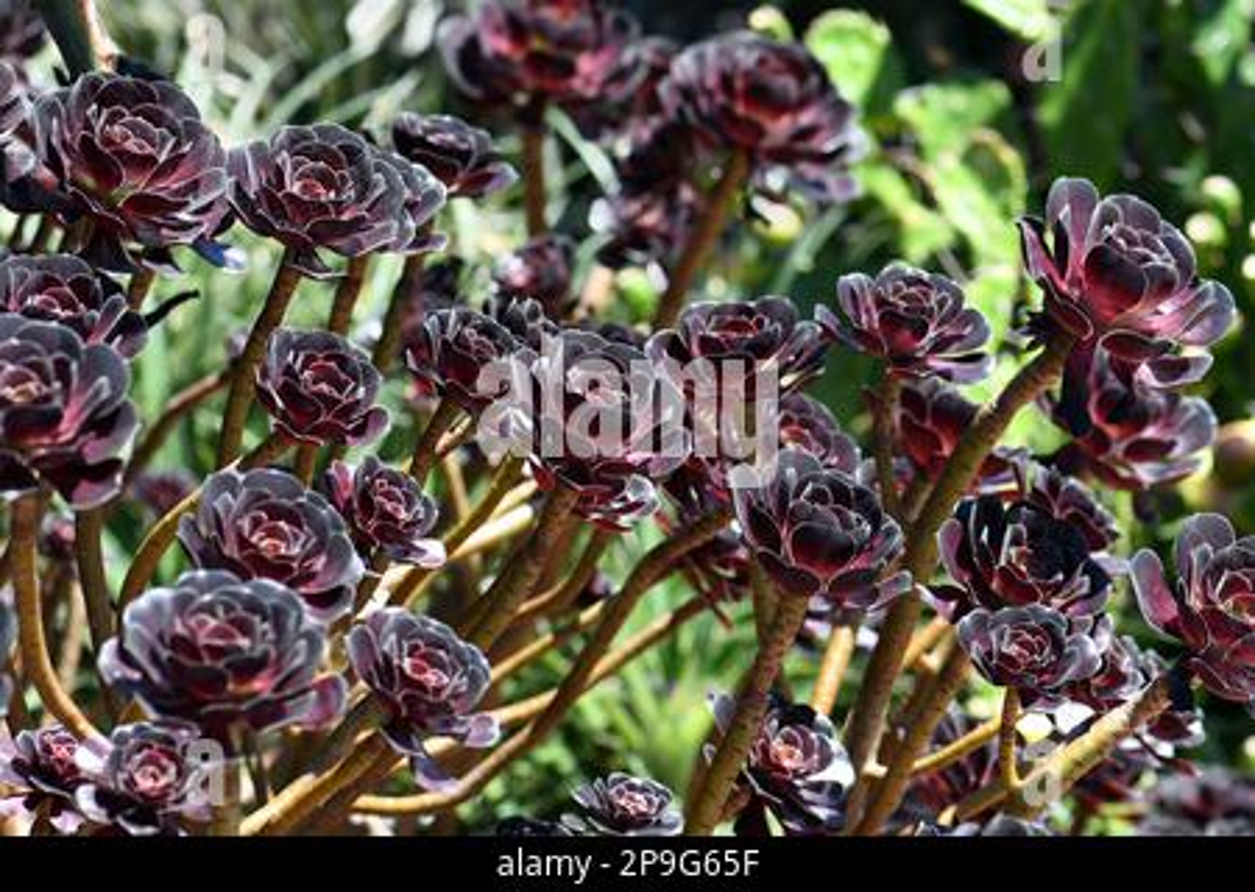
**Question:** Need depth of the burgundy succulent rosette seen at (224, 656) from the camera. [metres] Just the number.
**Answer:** 1.69

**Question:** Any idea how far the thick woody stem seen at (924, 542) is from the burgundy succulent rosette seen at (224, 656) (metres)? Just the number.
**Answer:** 0.58

